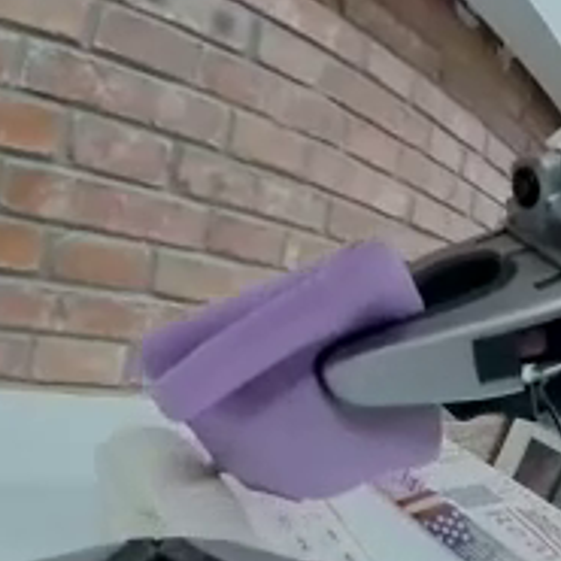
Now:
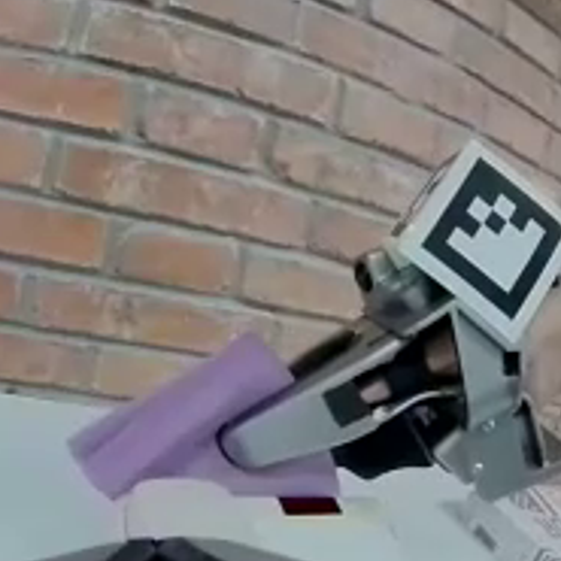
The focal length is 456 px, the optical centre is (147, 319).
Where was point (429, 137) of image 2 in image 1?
[300, 157]
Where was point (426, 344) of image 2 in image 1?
moved
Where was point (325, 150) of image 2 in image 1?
[219, 169]
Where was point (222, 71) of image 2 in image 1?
[138, 104]
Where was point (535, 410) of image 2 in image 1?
moved
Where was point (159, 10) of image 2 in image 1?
[86, 51]
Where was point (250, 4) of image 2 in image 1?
[161, 47]
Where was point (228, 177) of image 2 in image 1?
[142, 192]
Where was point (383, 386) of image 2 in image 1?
moved
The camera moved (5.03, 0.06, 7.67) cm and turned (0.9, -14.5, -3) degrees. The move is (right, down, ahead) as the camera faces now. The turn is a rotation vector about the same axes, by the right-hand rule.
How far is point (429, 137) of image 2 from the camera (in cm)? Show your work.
Match in image 1: (300, 157)
Lens distortion: too large to triangulate
Depth ≈ 41.4 cm
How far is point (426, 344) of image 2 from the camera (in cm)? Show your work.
Match in image 1: it moved, so can't triangulate
Depth ≈ 18.7 cm
